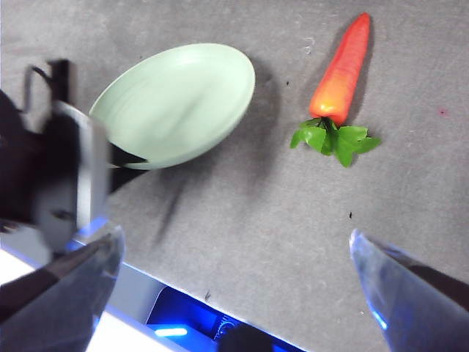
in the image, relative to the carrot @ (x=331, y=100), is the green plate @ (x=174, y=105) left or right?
Left.
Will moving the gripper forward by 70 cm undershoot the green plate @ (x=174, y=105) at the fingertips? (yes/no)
No.
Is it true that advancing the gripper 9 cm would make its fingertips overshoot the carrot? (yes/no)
No.
